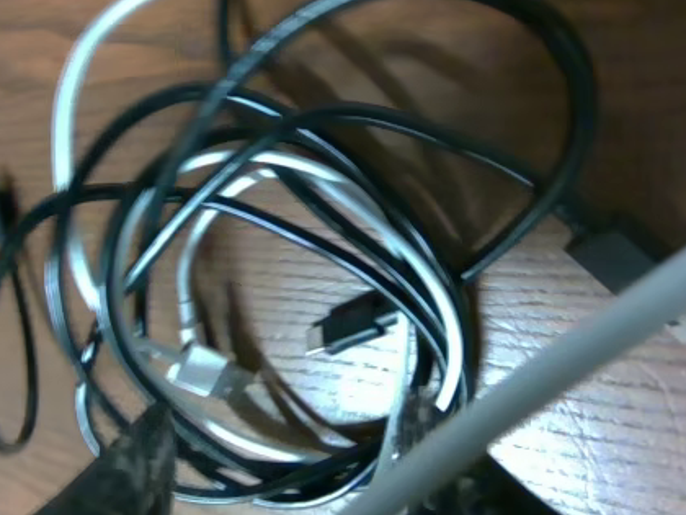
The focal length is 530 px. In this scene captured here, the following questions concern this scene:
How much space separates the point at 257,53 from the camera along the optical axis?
12.8cm

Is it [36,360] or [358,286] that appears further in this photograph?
[36,360]

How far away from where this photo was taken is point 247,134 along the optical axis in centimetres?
13.4

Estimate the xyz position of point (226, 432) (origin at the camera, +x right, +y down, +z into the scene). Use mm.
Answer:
(-39, 58, 172)

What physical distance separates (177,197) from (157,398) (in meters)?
0.057

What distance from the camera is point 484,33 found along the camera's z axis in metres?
0.128

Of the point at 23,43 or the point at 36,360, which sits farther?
the point at 36,360

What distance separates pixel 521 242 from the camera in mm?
135

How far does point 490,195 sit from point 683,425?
68 mm

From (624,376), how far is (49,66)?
198 millimetres

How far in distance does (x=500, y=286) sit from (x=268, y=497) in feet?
0.287

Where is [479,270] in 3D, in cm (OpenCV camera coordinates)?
(3.2, 0.3, 13.2)

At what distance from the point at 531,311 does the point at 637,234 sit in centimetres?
2.9

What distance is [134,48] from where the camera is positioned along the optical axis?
161 millimetres

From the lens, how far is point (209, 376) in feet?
0.513

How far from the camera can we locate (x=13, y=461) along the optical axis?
22.7 cm

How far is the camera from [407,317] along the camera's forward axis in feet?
0.448

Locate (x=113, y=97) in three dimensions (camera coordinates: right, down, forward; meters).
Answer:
(-0.076, -0.053, 0.168)

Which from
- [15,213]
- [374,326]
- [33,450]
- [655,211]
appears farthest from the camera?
[33,450]

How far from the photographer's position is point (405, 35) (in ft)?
0.440

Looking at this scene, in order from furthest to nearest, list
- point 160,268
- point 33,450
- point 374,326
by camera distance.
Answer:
point 33,450, point 160,268, point 374,326

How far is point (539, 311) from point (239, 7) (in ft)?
0.374

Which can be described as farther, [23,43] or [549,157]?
[23,43]
